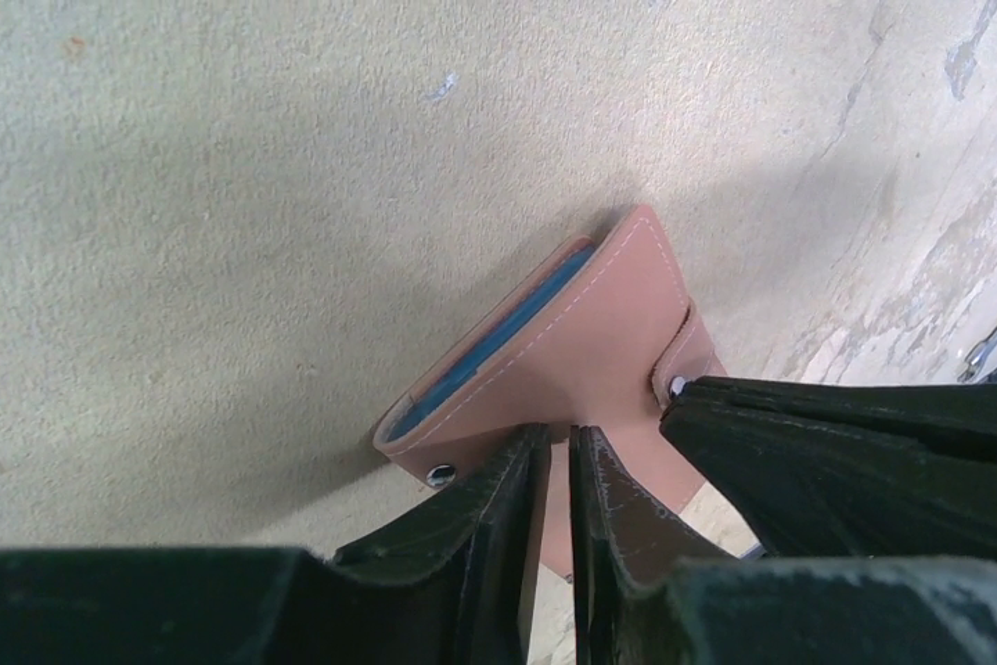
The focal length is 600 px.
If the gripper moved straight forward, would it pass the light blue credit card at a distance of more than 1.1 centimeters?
yes
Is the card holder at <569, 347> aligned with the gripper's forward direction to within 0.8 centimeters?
no
